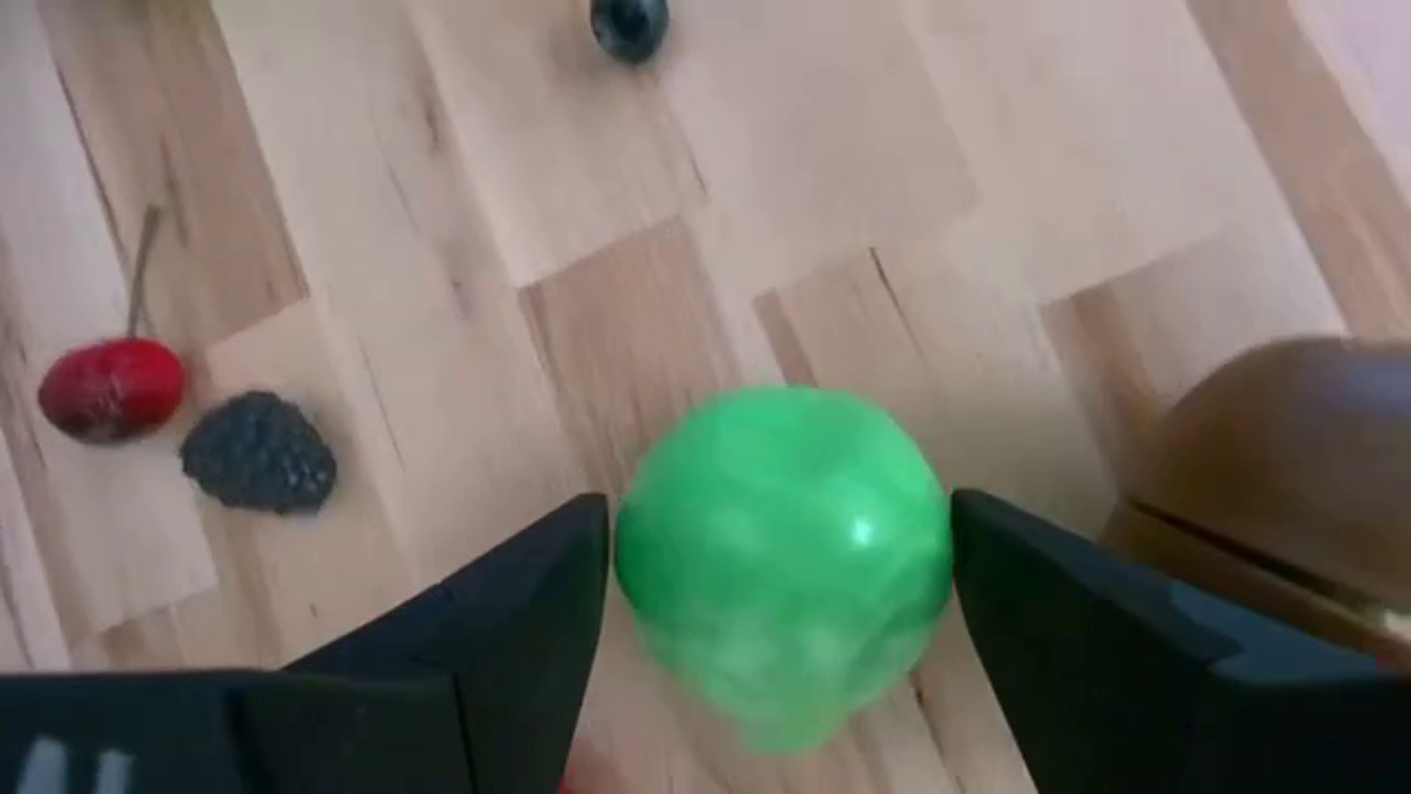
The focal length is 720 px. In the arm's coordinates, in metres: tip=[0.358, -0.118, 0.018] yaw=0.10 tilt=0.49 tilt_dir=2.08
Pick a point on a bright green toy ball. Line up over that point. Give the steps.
Bright green toy ball: at (785, 550)
Going straight down, the gripper lands at: (786, 521)
Offset right in the picture: about 0.002 m
Offset up in the picture: about -0.002 m
Picture right, in the arm's axes = (cos(yaw), sin(yaw)) = (cos(0.10), sin(0.10)) = (0.995, 0.100)
Picture up, in the arm's axes = (-sin(yaw), cos(yaw)) = (-0.100, 0.995)
Move = offset right * picture right + offset up * picture up = 0.002 * (0.995, 0.100) + (-0.002) * (-0.100, 0.995) = (0.002, -0.002) m
Target = tip + move = (0.358, -0.118) + (0.002, -0.002) = (0.360, -0.120) m
Length of the move = sqrt(0.002^2 + (-0.002)^2) = 0.003 m
Already lined up (within 0.02 m)? 0.003 < 0.02, so yes
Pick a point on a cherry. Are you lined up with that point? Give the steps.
Cherry: at (111, 380)
Going straight down, the gripper lands at: (786, 521)
Offset right in the picture: about -0.139 m
Offset up in the picture: about 0.024 m
Picture right, in the arm's axes = (cos(yaw), sin(yaw)) = (cos(0.10), sin(0.10)) = (0.995, 0.100)
Picture up, in the arm's axes = (-sin(yaw), cos(yaw)) = (-0.100, 0.995)
Move = offset right * picture right + offset up * picture up = -0.139 * (0.995, 0.100) + 0.024 * (-0.100, 0.995) = (-0.141, 0.010) m
Target = tip + move = (0.358, -0.118) + (-0.141, 0.010) = (0.217, -0.108) m
Length of the move = sqrt((-0.141)^2 + 0.010^2) = 0.141 m
Lined up (within 0.02 m)? 0.141 >= 0.02, so no
